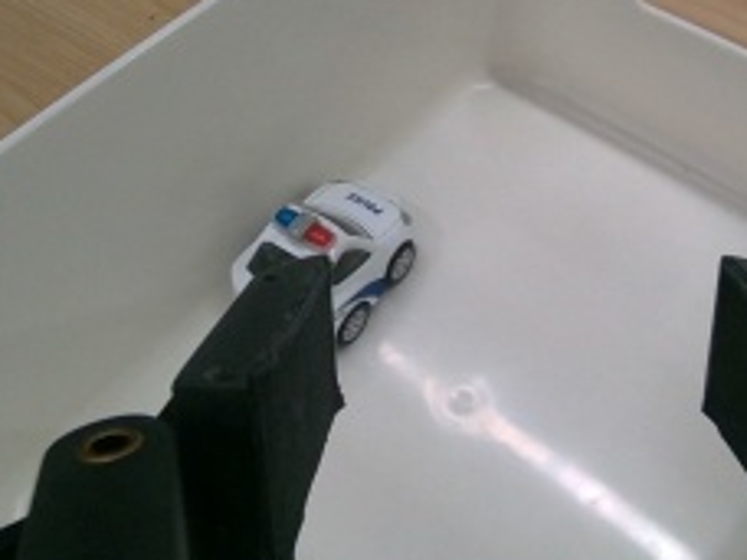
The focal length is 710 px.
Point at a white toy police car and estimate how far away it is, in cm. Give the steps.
Position in the image: (348, 227)
Endpoints: (276, 214), (382, 297)
Size in pixels = sqrt((382 - 276)**2 + (297 - 214)**2) = 135 px
True size ~ 4.4 cm
Distance = focal length * true size / size in pixels = 710 * 4.4 / 135 = 23.1 cm
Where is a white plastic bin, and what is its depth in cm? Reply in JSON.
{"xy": [440, 60], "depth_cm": 27.4}
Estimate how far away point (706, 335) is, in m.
0.233
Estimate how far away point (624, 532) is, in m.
0.203
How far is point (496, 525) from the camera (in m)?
0.206
